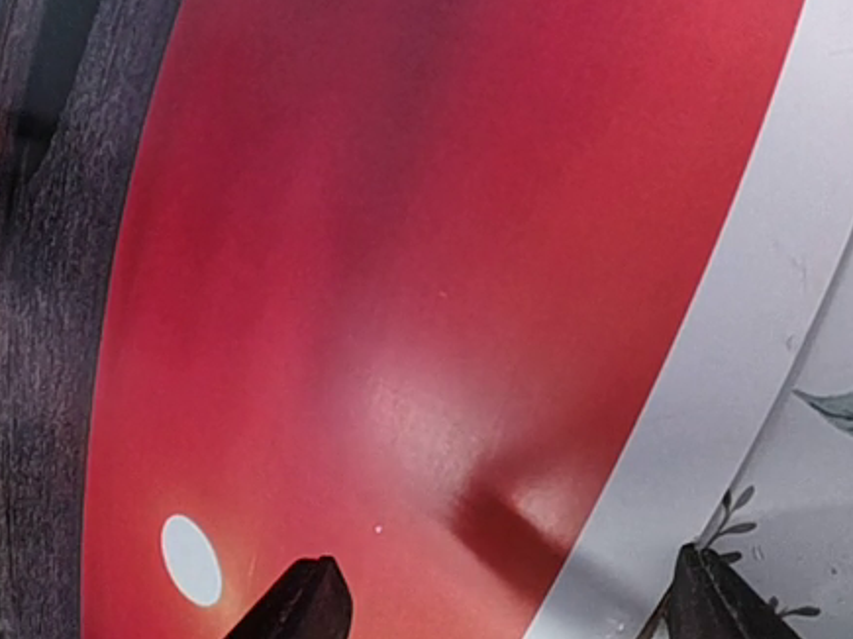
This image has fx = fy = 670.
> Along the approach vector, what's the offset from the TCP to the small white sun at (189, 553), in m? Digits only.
0.04
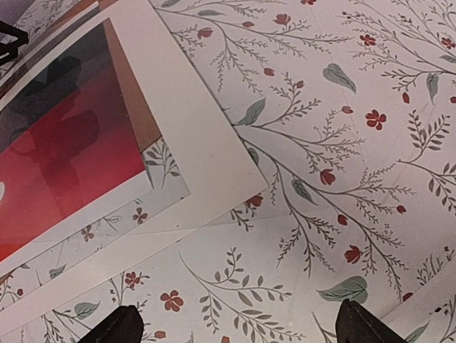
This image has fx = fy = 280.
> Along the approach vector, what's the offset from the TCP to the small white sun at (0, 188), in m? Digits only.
0.16
